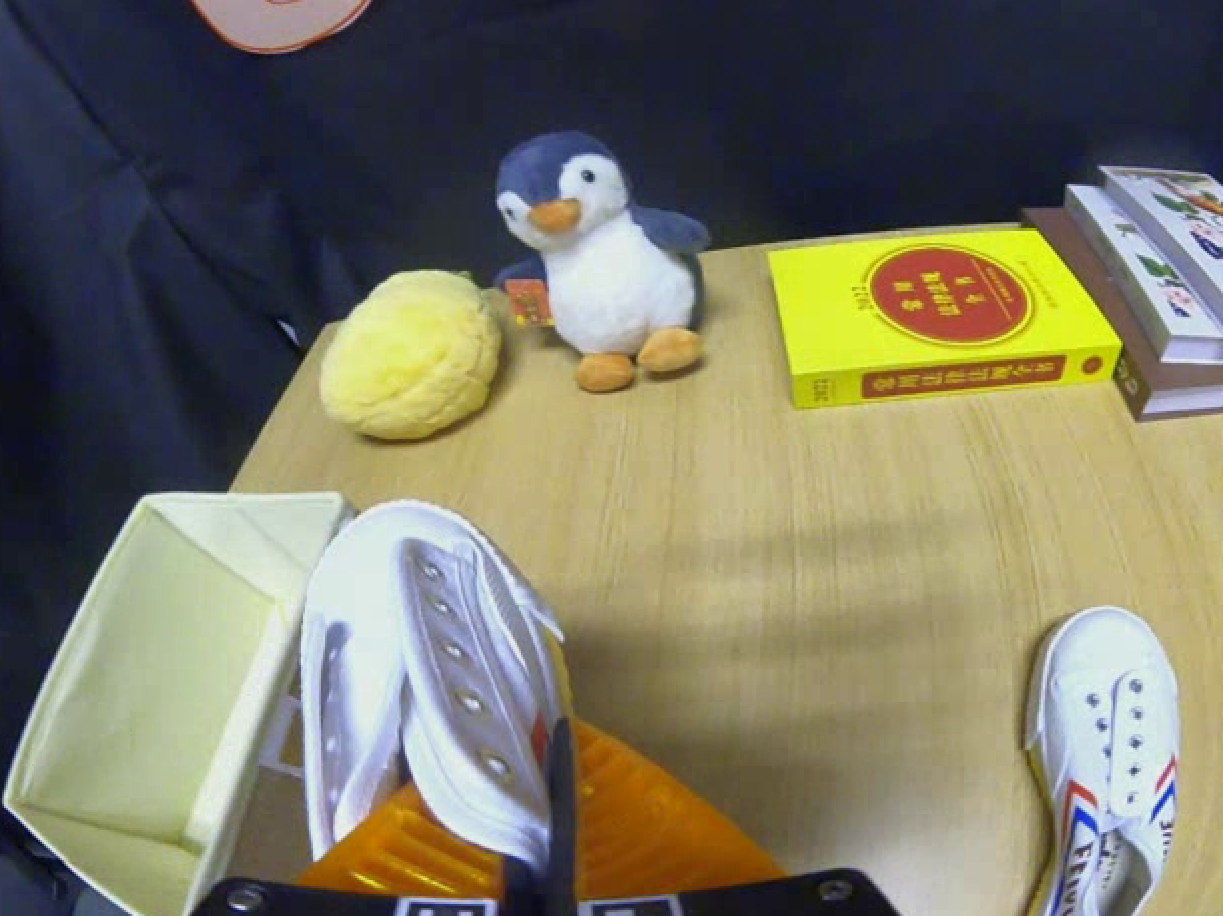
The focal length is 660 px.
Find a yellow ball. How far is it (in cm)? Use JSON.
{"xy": [414, 355], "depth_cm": 51.9}
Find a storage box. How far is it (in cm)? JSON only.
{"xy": [157, 690], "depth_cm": 37.5}
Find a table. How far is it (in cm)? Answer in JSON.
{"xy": [817, 550], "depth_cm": 37.7}
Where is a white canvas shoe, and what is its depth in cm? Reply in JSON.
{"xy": [430, 672], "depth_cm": 12.2}
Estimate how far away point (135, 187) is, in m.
0.813
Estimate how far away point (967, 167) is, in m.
0.515
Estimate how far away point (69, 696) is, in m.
0.310
